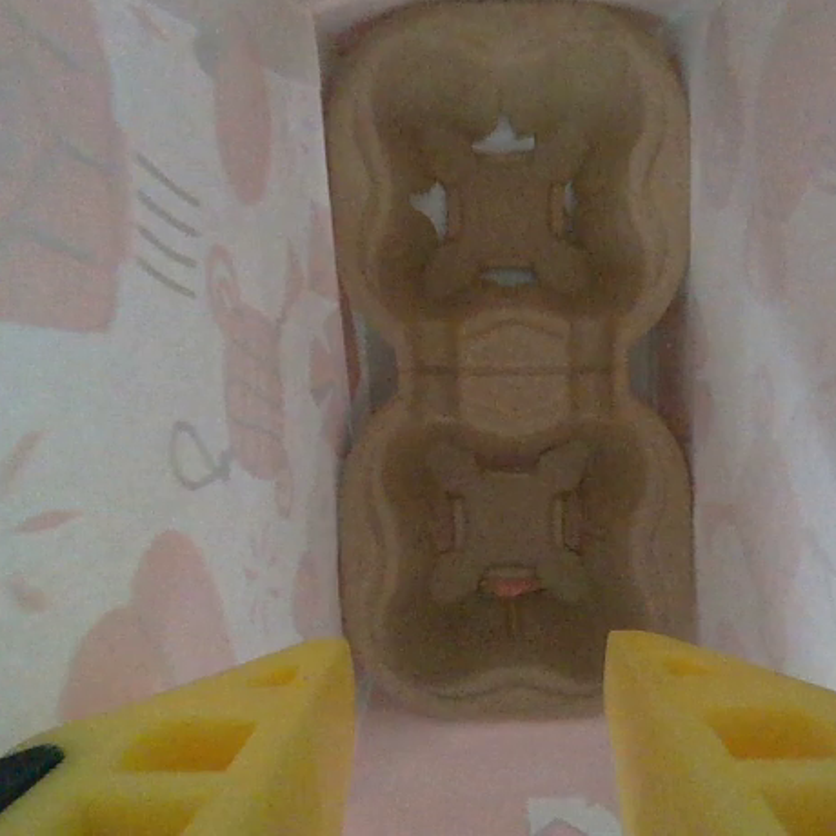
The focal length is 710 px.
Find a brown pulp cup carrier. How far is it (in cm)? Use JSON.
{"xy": [517, 527], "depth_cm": 24.5}
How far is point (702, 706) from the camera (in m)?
0.070
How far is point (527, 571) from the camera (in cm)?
24.6
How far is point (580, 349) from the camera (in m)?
0.207
